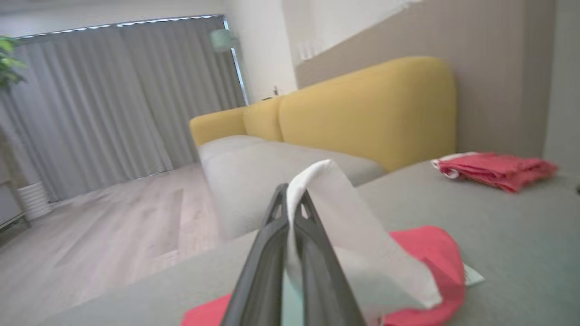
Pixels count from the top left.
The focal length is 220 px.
**Check the photo: how much farther is the spot at pixel column 217, row 70 than the red cloth at column 425, row 253?**
My estimate is 3.142 meters.

**Check the photo: how much farther is the spot at pixel column 243, row 55 than the spot at pixel column 96, row 256?**
My estimate is 1.849 meters.

**Check the photo: how much farther is the spot at pixel column 342, row 129 than the spot at pixel column 489, row 264?**
My estimate is 0.758 meters.

